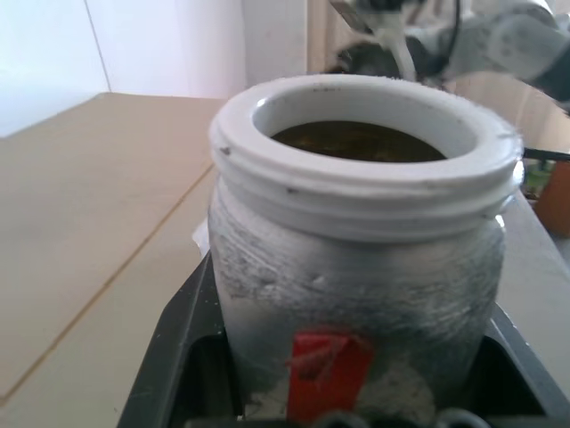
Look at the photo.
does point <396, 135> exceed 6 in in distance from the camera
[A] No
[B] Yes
[A] No
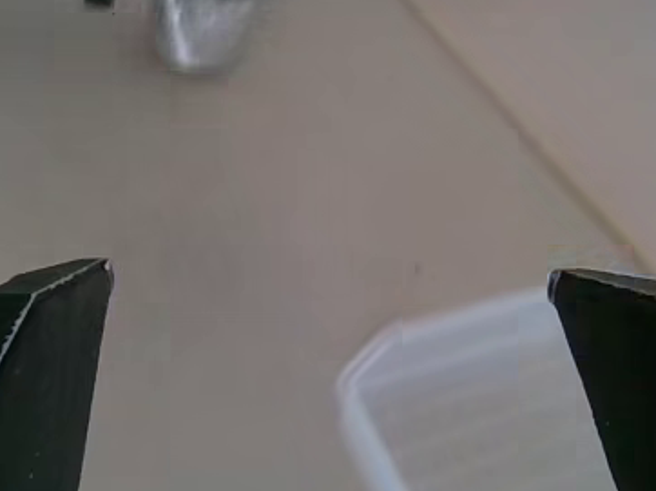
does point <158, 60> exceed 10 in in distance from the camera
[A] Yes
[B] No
[A] Yes
